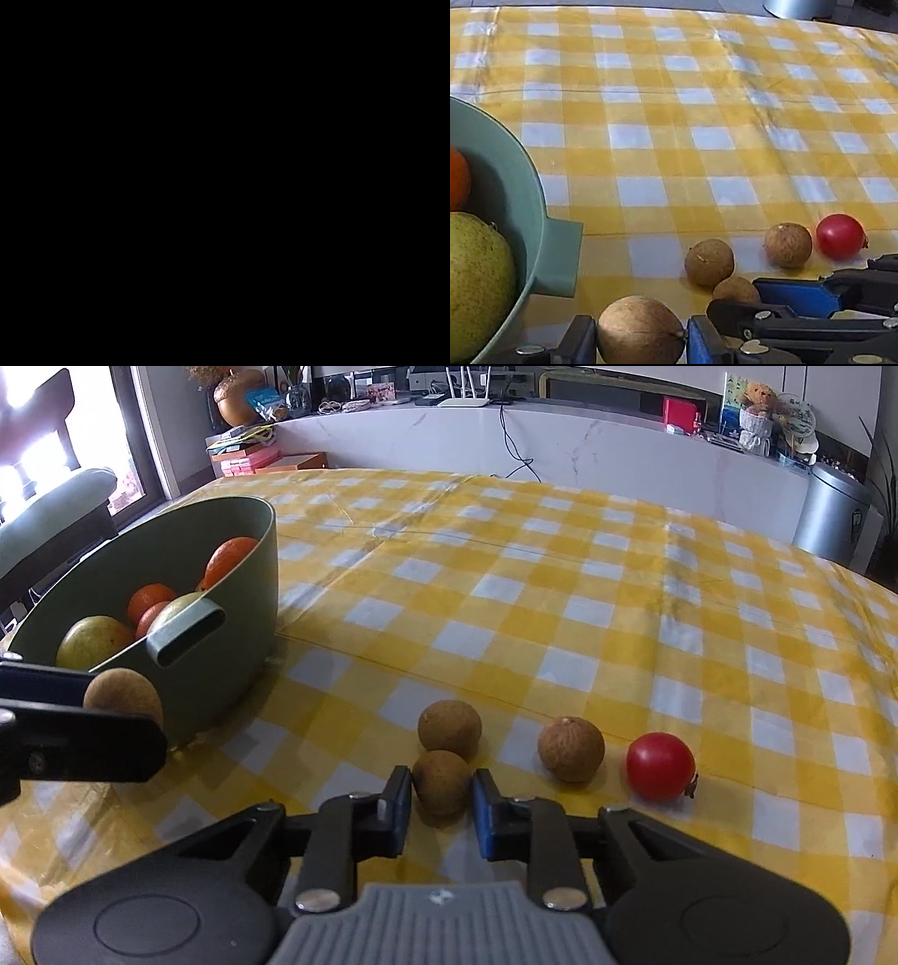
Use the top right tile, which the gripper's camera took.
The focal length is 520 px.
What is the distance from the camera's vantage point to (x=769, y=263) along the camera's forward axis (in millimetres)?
303

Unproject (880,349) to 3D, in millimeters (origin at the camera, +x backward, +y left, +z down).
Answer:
(-157, -69, 55)

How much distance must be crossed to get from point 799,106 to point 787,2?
4.280ft

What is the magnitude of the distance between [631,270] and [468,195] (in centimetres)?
9.6

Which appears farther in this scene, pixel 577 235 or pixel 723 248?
pixel 723 248

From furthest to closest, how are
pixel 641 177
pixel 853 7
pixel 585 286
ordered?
pixel 853 7 → pixel 641 177 → pixel 585 286

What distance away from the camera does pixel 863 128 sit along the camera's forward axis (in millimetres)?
441

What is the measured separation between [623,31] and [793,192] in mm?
247

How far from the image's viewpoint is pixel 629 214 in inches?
12.30

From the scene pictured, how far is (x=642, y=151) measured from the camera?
36.0 centimetres

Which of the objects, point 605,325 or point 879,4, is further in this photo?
point 879,4

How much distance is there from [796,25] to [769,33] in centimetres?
6.0

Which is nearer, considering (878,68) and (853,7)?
(878,68)

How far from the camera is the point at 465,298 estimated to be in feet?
0.621

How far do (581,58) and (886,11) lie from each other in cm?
187.8

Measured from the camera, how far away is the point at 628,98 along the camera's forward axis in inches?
15.99

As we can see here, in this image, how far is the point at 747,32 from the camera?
0.539m

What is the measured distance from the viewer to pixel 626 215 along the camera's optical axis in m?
0.312

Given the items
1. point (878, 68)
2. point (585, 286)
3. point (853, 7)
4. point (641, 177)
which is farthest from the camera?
point (853, 7)

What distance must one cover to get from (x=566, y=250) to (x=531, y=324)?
8.2cm

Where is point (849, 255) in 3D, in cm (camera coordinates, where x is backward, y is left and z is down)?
(-30.8, -10.9, 4.4)

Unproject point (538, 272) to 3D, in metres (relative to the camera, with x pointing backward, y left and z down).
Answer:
(-0.171, 0.046, 0.031)

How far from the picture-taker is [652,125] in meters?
0.386
